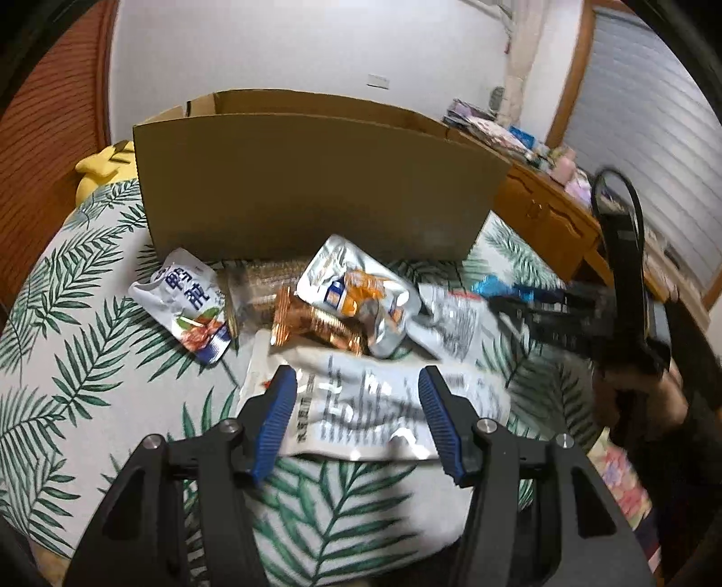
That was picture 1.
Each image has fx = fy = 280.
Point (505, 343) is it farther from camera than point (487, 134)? Nope.
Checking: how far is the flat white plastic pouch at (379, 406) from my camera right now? 14.6 cm.
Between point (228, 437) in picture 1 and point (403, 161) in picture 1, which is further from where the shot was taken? Point (403, 161) in picture 1.
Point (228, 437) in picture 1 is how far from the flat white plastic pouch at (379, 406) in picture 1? 9.6 cm.
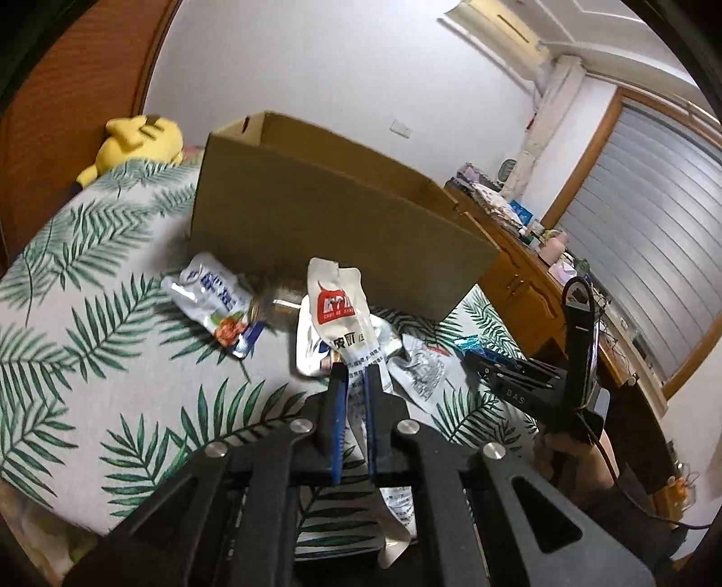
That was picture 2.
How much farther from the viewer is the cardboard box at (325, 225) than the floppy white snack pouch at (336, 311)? 10.3 cm.
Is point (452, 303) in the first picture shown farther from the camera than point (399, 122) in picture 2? Nope.
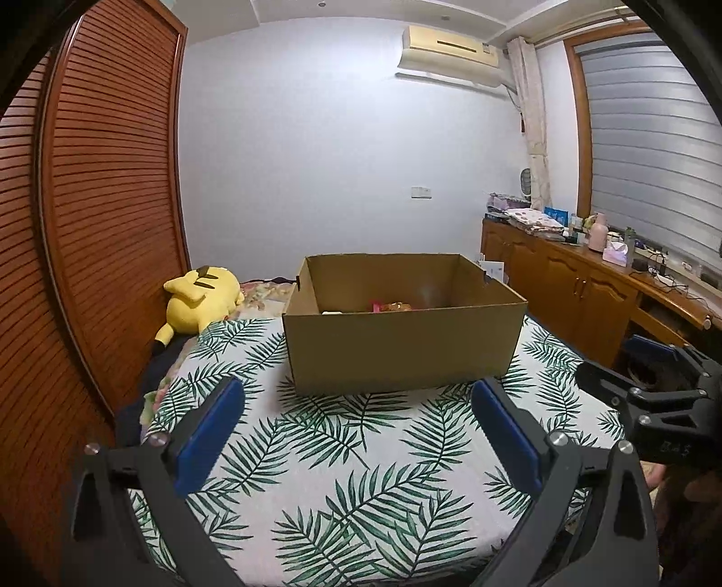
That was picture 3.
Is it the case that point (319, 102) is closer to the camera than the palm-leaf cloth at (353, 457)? Nope.
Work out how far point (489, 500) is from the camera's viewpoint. 19.4 cm.
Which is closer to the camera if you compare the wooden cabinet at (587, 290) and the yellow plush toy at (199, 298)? The yellow plush toy.
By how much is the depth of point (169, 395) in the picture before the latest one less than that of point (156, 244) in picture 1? 4.3 cm.
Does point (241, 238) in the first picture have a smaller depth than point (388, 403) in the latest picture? Yep.
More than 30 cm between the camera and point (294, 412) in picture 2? Nope.
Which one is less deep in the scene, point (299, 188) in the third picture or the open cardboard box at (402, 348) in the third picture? The open cardboard box at (402, 348) in the third picture.
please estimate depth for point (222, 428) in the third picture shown 8.8 cm.
